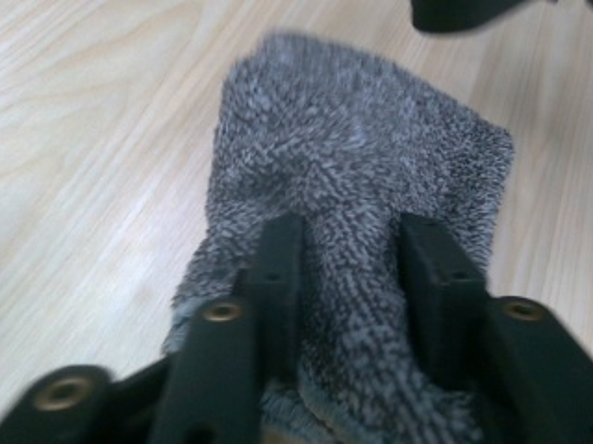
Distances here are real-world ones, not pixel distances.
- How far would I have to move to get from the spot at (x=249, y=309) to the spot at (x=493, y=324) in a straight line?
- 3.8 cm
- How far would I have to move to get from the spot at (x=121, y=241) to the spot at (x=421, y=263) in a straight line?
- 9.9 cm
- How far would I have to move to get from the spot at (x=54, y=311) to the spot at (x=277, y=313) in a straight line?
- 8.4 cm
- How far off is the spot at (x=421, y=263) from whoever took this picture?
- 7.0 cm
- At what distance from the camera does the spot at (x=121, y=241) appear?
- 13.0 cm
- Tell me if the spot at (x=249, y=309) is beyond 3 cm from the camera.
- yes
